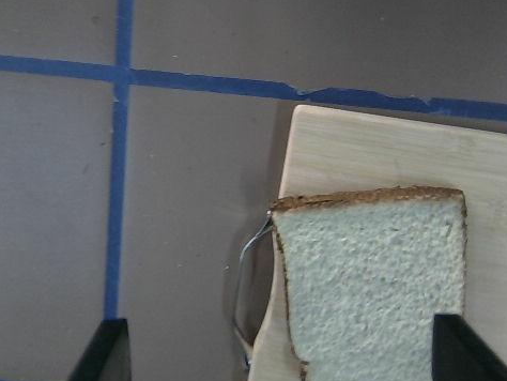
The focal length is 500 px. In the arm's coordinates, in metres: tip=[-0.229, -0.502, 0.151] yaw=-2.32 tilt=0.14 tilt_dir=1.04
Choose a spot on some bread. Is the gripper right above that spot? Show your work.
Bread: at (374, 257)
Going straight down, the gripper lands at: (291, 218)
Error right in the image: about 0.047 m
Error up in the image: about -0.023 m
Image right, in the arm's axes = (cos(yaw), sin(yaw)) = (cos(-2.32), sin(-2.32)) = (-0.681, -0.732)
Image up, in the arm's axes = (-sin(yaw), cos(yaw)) = (0.732, -0.681)
Move = error right * image right + error up * image up = 0.047 * (-0.681, -0.732) + (-0.023) * (0.732, -0.681) = (-0.049, -0.019) m
Target = tip + move = (-0.229, -0.502) + (-0.049, -0.019) = (-0.278, -0.521) m
Distance to move = sqrt((-0.049)^2 + (-0.019)^2) = 0.053 m
Lined up (within 0.02 m)? 0.053 >= 0.02, so no
